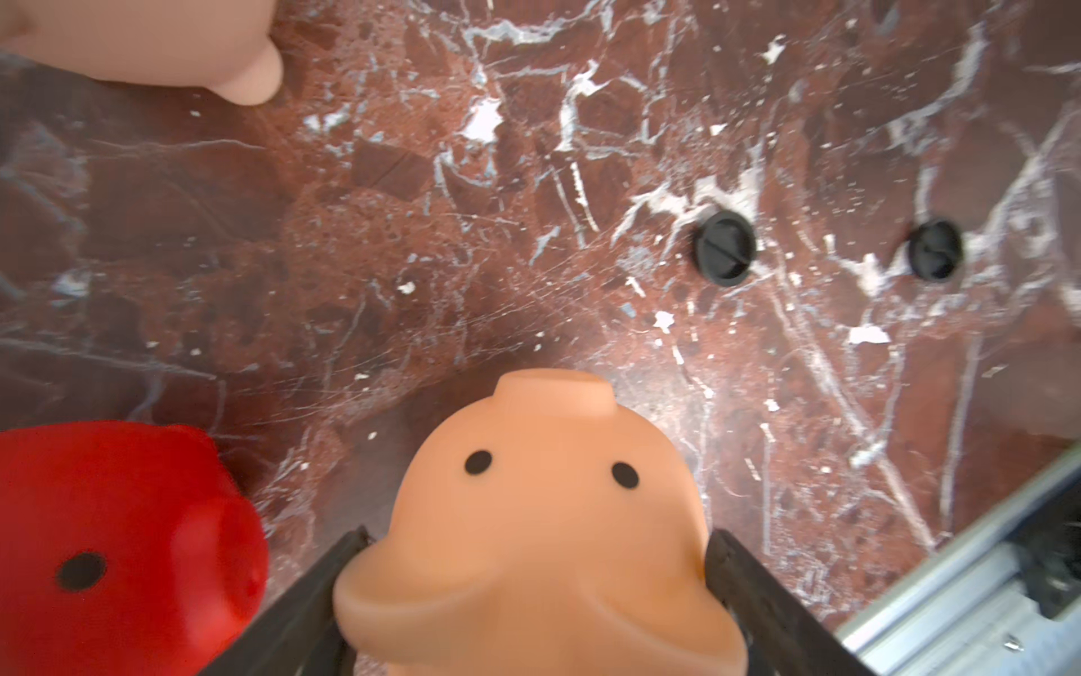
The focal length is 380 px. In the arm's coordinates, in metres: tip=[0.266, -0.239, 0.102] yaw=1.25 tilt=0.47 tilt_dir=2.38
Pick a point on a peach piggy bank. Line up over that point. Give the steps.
Peach piggy bank: at (535, 566)
Going straight down, the gripper lands at: (538, 551)
Offset right in the image ≈ -0.004 m
Offset up in the image ≈ 0.005 m, after correcting for the viewing angle (in raw pixels, the point is below the landing spot)
Image right, in the arm's axes = (cos(yaw), sin(yaw)) = (cos(1.25), sin(1.25)) = (0.315, 0.949)
Image up, in the arm's axes = (-sin(yaw), cos(yaw)) = (-0.949, 0.315)
Move = offset right · image right + offset up · image up = -0.004 · (0.315, 0.949) + 0.005 · (-0.949, 0.315) = (-0.006, -0.002) m
Goal = tip + move = (0.266, -0.239) + (-0.006, -0.002) = (0.260, -0.241) m
Length of the move = √((-0.006)² + (-0.002)²) = 0.006 m
Already lined up (within 0.02 m)? 0.006 < 0.02, so yes
